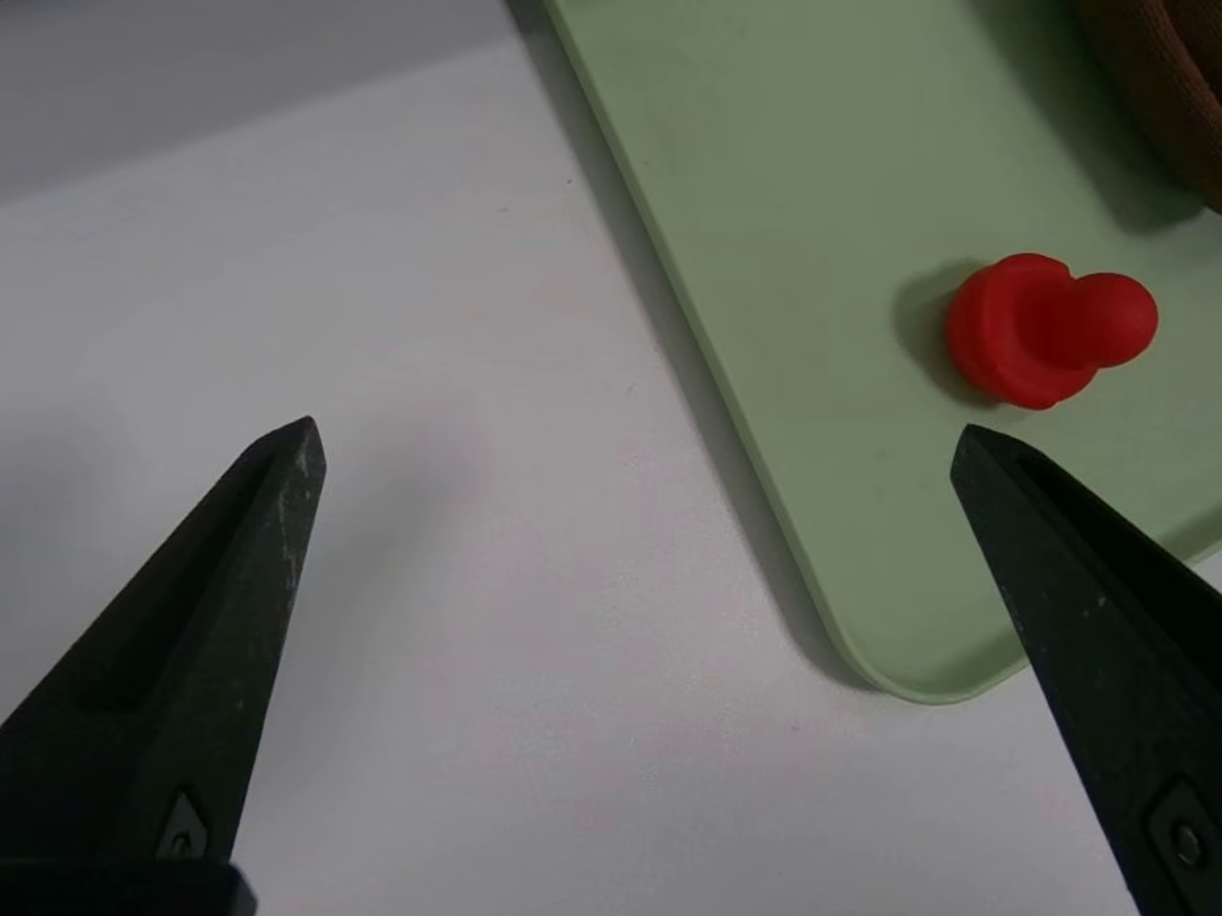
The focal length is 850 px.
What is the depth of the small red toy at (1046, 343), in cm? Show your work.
True size: about 4.2 cm
Endpoints: (1031, 407), (1066, 267)
Size in pixels = sqrt((1066 - 1031)^2 + (407 - 267)^2) = 144 px
Distance from the camera = focal length * true size / size in pixels = 850 * 4.2 / 144 = 24.8 cm
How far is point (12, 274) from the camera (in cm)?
21.1
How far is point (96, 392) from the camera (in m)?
0.212
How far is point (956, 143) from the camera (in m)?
0.271
